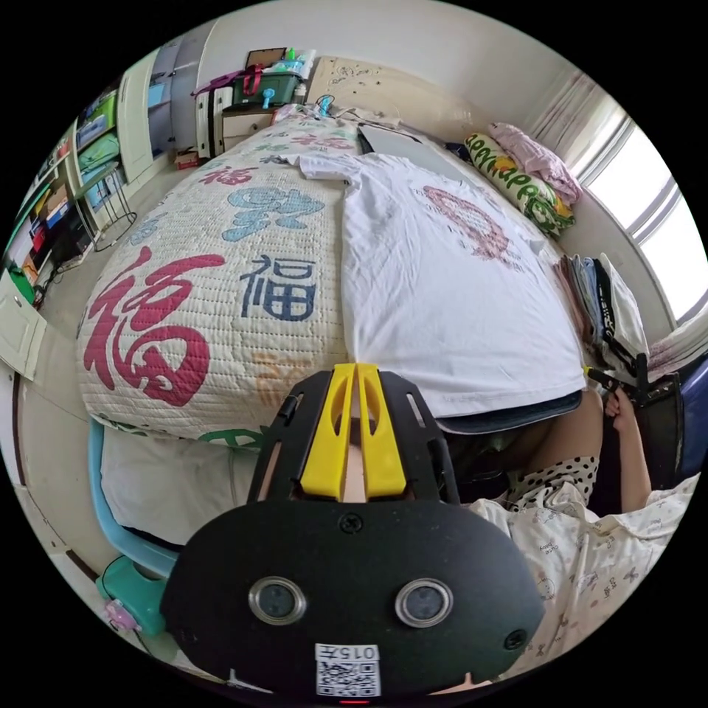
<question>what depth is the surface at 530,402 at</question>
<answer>Roughly 26.9 cm.</answer>
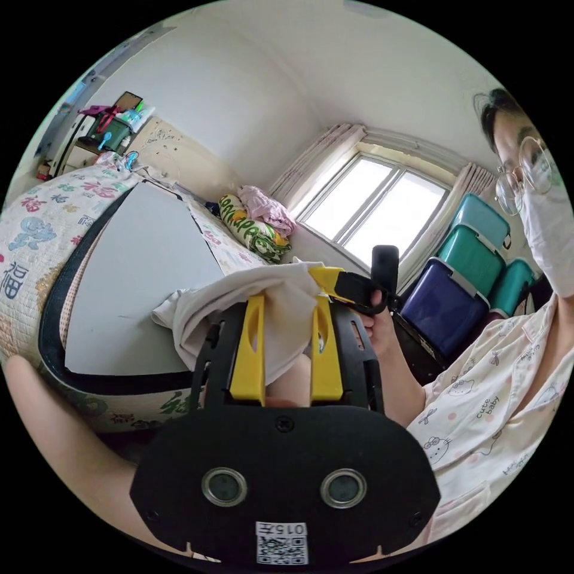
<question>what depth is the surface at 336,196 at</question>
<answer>Roughly 250.8 cm.</answer>
